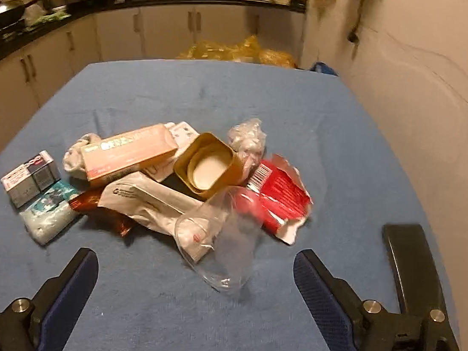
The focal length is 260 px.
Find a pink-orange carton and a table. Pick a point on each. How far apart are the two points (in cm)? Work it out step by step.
Pink-orange carton: pixel (130, 152), depth ≈ 28.4 cm
Table: pixel (158, 330), depth ≈ 19.8 cm
Gap in the image plane ≈ 16.7 cm
Depth gap = 28.4 − 19.8 = 8.6 cm
Straight-line distance = √(gap in the image plane² + depth gap²) = √(16.7² + 8.6²) = 18.8 cm
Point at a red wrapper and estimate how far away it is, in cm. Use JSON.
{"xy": [280, 192], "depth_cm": 30.0}
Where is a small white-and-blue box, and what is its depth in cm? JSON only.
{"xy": [30, 177], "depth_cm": 29.0}
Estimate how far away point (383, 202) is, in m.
0.296
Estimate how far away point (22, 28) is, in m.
1.111
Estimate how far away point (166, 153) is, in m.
0.290
